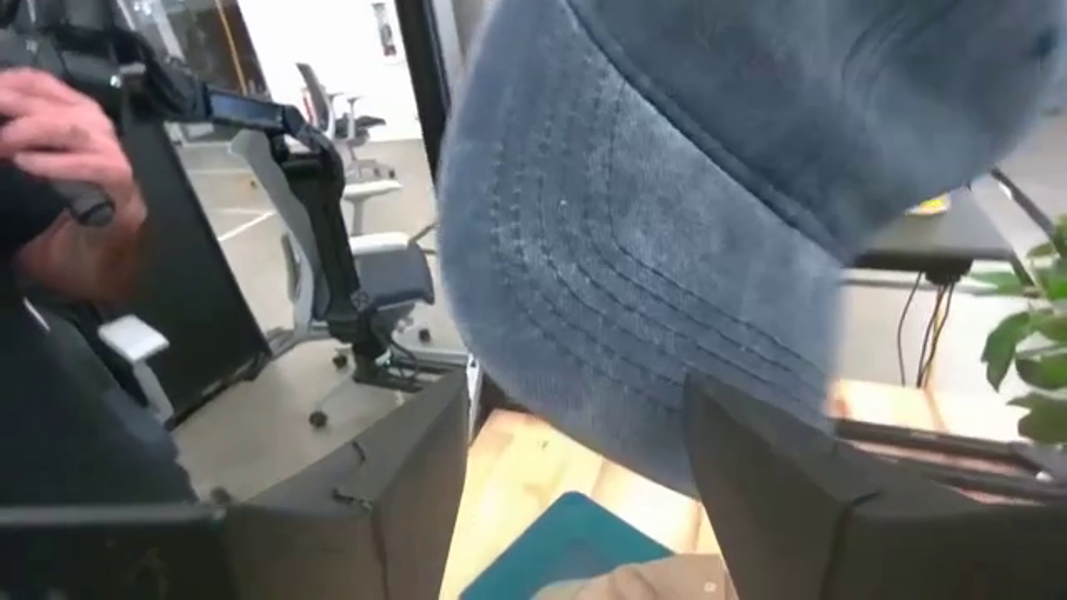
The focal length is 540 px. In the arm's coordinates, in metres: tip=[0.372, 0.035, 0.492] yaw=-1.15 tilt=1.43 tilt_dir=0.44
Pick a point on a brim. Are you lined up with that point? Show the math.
Brim: at (634, 317)
Spot straight below the gripper: (581, 402)
Offset right in the image ≈ 0.013 m
Offset up in the image ≈ 0.013 m
Image right, in the arm's axes = (cos(yaw), sin(yaw)) = (cos(-1.15), sin(-1.15)) = (0.408, -0.913)
Image up, in the arm's axes = (-sin(yaw), cos(yaw)) = (0.913, 0.408)
Move = offset right × image right + offset up × image up = 0.013 × (0.408, -0.913) + 0.013 × (0.913, 0.408) = (0.017, -0.007) m
Target = tip + move = (0.372, 0.035) + (0.017, -0.007) = (0.389, 0.028) m
Distance to move = √(0.017² + (-0.007)²) = 0.018 m
Lined up (within 0.02 m)? 0.018 < 0.02, so yes
